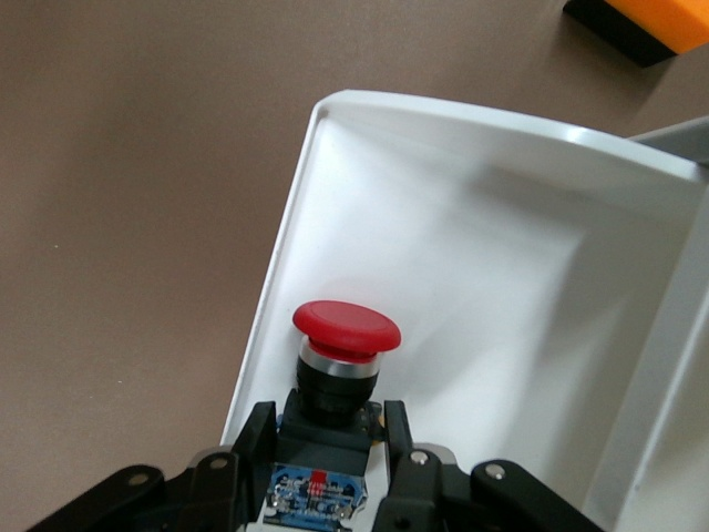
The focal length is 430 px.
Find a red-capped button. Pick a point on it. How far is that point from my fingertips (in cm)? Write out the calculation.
Where the fingertips would meet: at (328, 423), depth ≈ 16.4 cm
Red-capped button: at (340, 326), depth ≈ 14.3 cm
Ahead = object depth - fingertip depth = 14.3 - 16.4 = -2.1 cm
Right of the fingertips ≈ 0.5 cm
Down from the fingertips ≈ -4.0 cm
Straight-line distance = √(ahead² + right² + down²) = √((-2.1)² + 0.5² + (-4.0)²) = 4.5 cm
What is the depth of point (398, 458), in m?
0.121
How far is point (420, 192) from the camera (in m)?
0.163
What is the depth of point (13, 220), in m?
0.302
